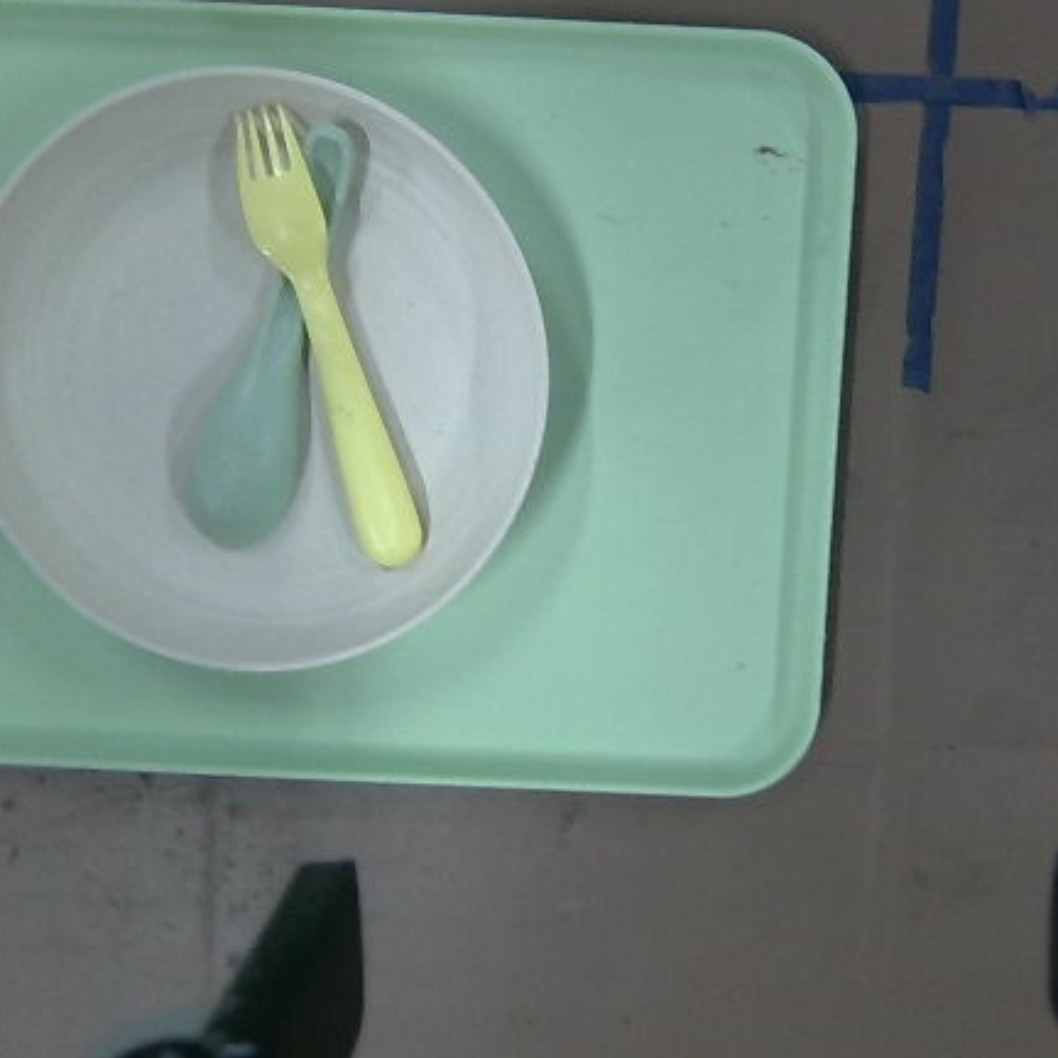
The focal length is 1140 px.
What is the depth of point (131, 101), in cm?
37.1
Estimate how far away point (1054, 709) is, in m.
0.42
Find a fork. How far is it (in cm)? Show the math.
Position in the image: (285, 224)
Edges: (249, 108), (397, 567)
Apparent size = √((397 − 249)² + (567 − 108)²) = 482 px
True size ≈ 16.4 cm
Distance from the camera = focal length × true size ÷ apparent size = 1140 × 16.4 ÷ 482 = 38.8 cm
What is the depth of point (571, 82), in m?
0.40
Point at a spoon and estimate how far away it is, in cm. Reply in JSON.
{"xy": [253, 432], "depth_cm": 40.4}
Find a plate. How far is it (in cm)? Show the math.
Position in the image: (116, 285)
Edges: (249, 69), (249, 669)
Apparent size = 669 − 69 = 600 px
True size ≈ 20.5 cm
Distance from the camera = focal length × true size ÷ apparent size = 1140 × 20.5 ÷ 600 = 39.0 cm
